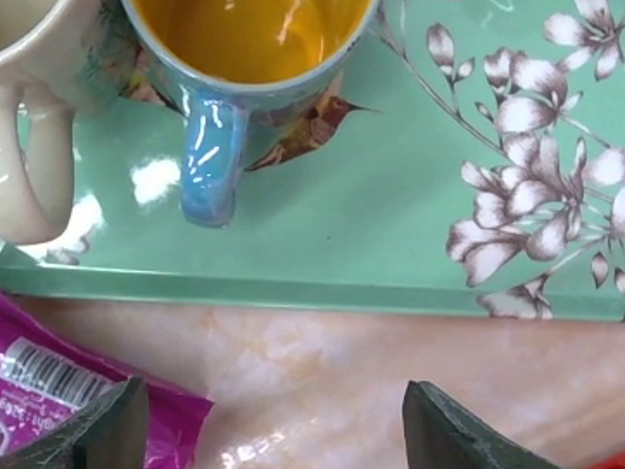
Pixel (382, 345) has a depth from the camera of 34 cm.
Judging by eye, pixel (309, 371) is 34 cm from the camera.
The distance from the camera to pixel (270, 121) is 28 cm.
The camera sees pixel (591, 64) at a depth of 35 cm.
Pixel (230, 50) is at a depth of 32 cm.
The distance of pixel (591, 64) from pixel (270, 121) is about 18 cm.
